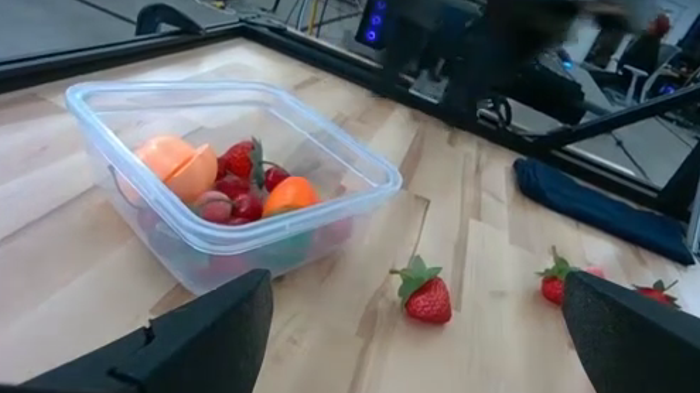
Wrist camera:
Q1. Distance, the spot at pixel x=443, y=263 to the pink-orange round fruit at x=176, y=163 in millimetres? Answer in JSON.
A1. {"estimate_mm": 222}

Q2. What margin of depth does the spot at pixel x=443, y=263 have over the spot at pixel x=242, y=192 in millimetres? Answer in JSON.
A2. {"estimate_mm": 50}

Q3. What is the true 3D distance from the spot at pixel x=590, y=236 to the spot at pixel x=242, y=192 in millimetres? Answer in JSON.
A3. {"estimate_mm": 407}

Q4. Kindly provide the distance between the spot at pixel x=368, y=362 and the spot at pixel x=417, y=218. In millimetres, please. Answer in JSON.
A4. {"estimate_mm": 187}

Q5. Estimate the extra distance from the camera to the spot at pixel x=590, y=236 compared with the pink-orange round fruit at x=176, y=163. In millimetres, please. Answer in JSON.
A5. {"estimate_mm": 206}

Q6. From where the camera stands, is the spot at pixel x=615, y=174 or the spot at pixel x=417, y=218 closer? Answer in JSON.
A6. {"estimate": "spot at pixel x=417, y=218"}

Q7. What's the depth of the spot at pixel x=368, y=362 in this frame in millimetres? Answer in JSON.
A7. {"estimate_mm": 273}

